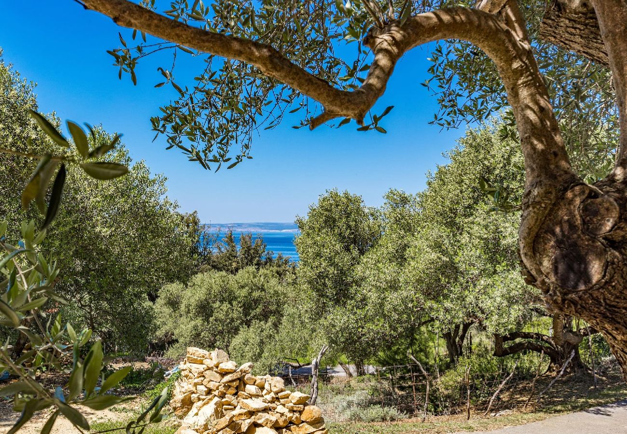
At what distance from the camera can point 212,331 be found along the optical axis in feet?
43.5

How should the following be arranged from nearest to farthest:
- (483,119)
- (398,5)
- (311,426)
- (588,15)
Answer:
(588,15), (398,5), (483,119), (311,426)

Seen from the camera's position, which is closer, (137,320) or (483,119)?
(483,119)

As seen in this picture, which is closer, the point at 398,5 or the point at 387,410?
the point at 398,5

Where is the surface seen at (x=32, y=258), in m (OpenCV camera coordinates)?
(-0.85, 0.13, 1.07)

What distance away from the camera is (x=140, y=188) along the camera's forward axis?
40.4 feet

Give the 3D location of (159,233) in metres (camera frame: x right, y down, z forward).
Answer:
(-5.30, 0.56, 12.29)

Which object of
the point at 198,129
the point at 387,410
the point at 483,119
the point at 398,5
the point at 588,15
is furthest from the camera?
the point at 387,410

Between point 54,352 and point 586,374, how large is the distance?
14.5 metres

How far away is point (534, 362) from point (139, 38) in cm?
1410

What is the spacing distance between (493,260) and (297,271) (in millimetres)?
6080

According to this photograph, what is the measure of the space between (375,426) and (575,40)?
809 cm

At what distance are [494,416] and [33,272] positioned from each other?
1012cm

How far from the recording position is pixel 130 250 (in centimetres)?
1131

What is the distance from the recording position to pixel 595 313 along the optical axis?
1.51 metres

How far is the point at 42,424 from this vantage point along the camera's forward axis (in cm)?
850

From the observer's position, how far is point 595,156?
426 cm

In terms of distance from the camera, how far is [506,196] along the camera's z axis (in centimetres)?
218

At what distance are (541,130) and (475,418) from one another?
897 cm

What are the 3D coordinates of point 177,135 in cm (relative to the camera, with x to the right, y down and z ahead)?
(-104, -63, 274)

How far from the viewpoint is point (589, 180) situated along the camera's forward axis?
2.93 meters

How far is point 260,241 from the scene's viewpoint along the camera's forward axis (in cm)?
3167

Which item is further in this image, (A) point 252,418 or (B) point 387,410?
(B) point 387,410
